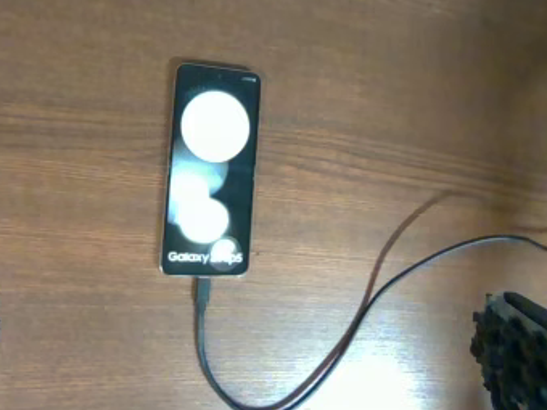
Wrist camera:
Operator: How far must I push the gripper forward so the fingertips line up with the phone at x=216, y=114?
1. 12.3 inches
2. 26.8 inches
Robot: 1
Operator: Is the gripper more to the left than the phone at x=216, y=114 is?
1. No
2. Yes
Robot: 1
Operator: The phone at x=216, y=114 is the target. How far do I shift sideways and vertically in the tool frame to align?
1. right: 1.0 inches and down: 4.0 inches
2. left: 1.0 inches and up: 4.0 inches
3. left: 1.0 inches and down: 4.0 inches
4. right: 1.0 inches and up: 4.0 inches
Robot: 3
